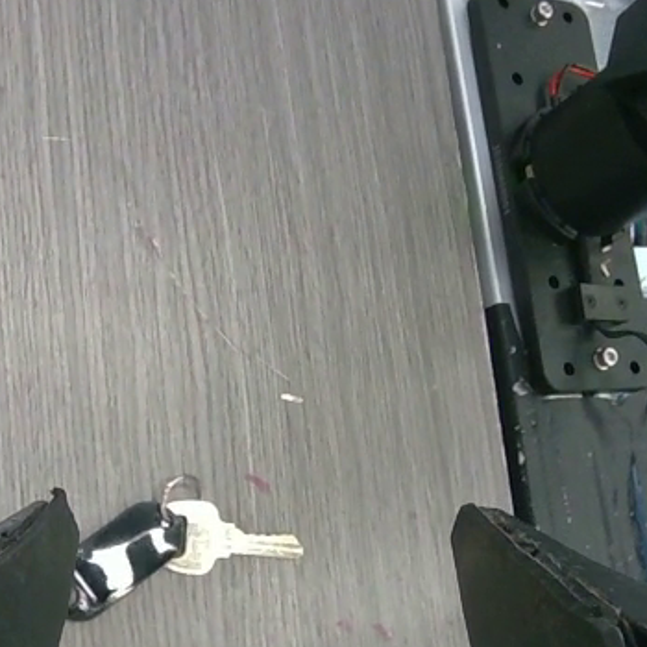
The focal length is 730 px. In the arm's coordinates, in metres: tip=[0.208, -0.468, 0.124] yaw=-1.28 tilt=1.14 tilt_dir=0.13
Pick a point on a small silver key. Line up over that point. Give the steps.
Small silver key: at (215, 538)
Where the gripper would land: (164, 551)
Offset right in the picture ≈ 0.018 m
Offset up in the picture ≈ 0.005 m
Picture right, in the arm's axes = (cos(yaw), sin(yaw)) = (cos(-1.28), sin(-1.28)) = (0.287, -0.958)
Picture up, in the arm's axes = (-sin(yaw), cos(yaw)) = (0.958, 0.287)
Move = offset right × picture right + offset up × picture up = 0.018 × (0.287, -0.958) + 0.005 × (0.958, 0.287) = (0.010, -0.016) m
Target = tip + move = (0.208, -0.468) + (0.010, -0.016) = (0.218, -0.484) m
Length of the move = √(0.010² + (-0.016)²) = 0.019 m
Lined up before moving (within 0.02 m)? 0.019 < 0.02, so yes
